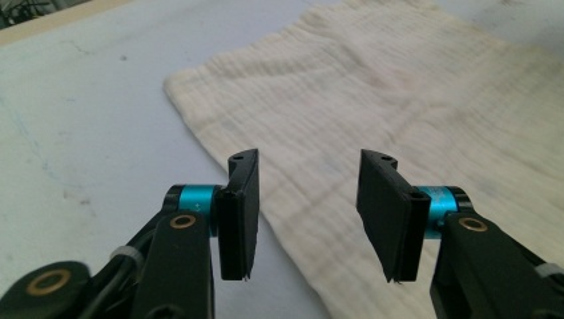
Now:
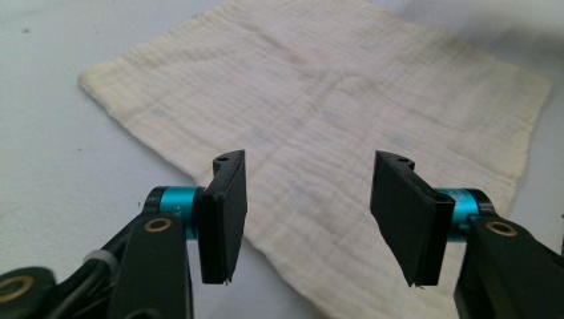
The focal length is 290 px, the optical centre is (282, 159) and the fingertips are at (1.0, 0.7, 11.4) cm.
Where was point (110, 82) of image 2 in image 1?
[189, 89]
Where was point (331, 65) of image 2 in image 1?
[415, 91]
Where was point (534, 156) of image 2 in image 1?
out of view
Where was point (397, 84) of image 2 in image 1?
[489, 117]
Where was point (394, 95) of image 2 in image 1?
[486, 131]
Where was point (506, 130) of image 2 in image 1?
out of view
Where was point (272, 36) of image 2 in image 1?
[353, 50]
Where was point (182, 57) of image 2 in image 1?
[260, 70]
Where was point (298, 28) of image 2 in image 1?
[379, 45]
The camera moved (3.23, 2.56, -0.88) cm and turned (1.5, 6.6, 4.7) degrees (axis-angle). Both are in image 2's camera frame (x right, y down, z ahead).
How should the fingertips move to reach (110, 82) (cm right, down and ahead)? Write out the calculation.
Match in image 1: (189, 89)
Lens distortion: small
Without the rotation = (189, 89) rotated by (-1.5, -6.6, -4.7) degrees = (146, 103)
Disparity in x = 146 - 110 = 36 px
Pixels from centre = 146 - 282 = -136 px
Depth = (focal length · move right - pixels from centre · move ahead) / disparity = (290 · 3.23 - (-136) · (-0.88)) / 36 = (936.7 - 119.68) / 36 = 817.02 / 36 = 22.7 cm
Right of the camera ≈ -13.6 cm
Down from the camera ≈ -6.1 cm
From the fingertips = (right, down, depth) - fingertips = (-13.6, -6.1, 22.7) - (1.0, 0.7, 11.4) = (-14.6, -6.8, 11.3) cm
Between the fingers? no
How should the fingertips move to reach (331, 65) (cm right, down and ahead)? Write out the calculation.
Match in image 1: (415, 91)
Lens distortion: small
Without the rotation = (415, 91) rotated by (-1.5, -6.6, -4.7) degrees = (371, 93)
Disparity in x = 371 - 331 = 40 px
Pixels from centre = 371 - 282 = 89 px
Depth = (focal length · move right - pixels from centre · move ahead) / disparity = (290 · 3.23 - 89 · (-0.88)) / 40 = (936.7 - (-78.32)) / 40 = 1015.02 / 40 = 25.4 cm
Right of the camera = (x - centre x) · depth / focal length = (331 - 282) · 25.4 / 290 = 4.3 cm
Down from the camera = (y - centre y) · depth / focal length = (65 - 159) · 25.4 / 290 = -8.2 cm
From the fingertips = (right, down, depth) - fingertips = (4.3, -8.2, 25.4) - (1.0, 0.7, 11.4) = (3.3, -8.9, 14.0) cm
Between the fingers? no
